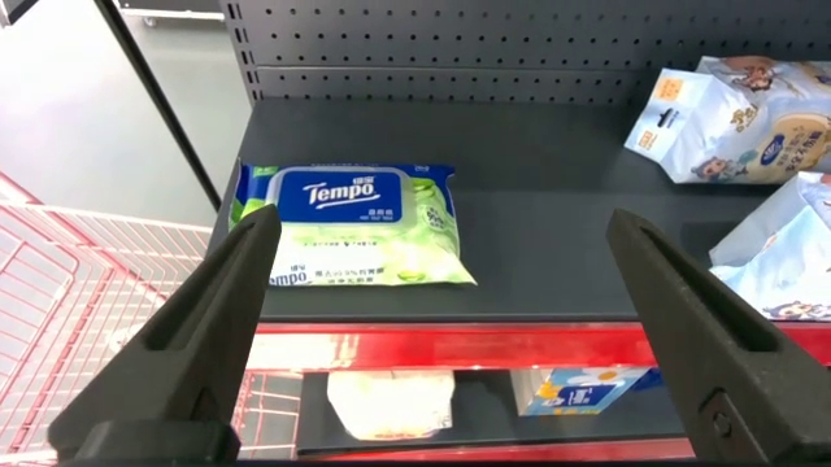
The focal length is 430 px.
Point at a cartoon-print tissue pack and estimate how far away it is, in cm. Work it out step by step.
Location: (734, 122)
Edges: (727, 59), (727, 182)
Size in the image = 182 - 59 = 123 px
Physical size: about 11.5 cm
Depth = focal length * physical size / size in the image = 430 * 11.5 / 123 = 40.2 cm
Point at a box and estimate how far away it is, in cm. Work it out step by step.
Location: (573, 391)
Edges: (515, 392), (626, 390)
Size in the image = sqrt((626 - 515)^2 + (392 - 390)^2) = 111 px
Physical size: about 15.4 cm
Depth = focal length * physical size / size in the image = 430 * 15.4 / 111 = 59.7 cm
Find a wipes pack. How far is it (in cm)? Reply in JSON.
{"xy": [370, 234], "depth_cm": 31.5}
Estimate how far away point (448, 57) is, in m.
0.467
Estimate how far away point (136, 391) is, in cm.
6.9
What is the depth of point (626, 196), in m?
0.423
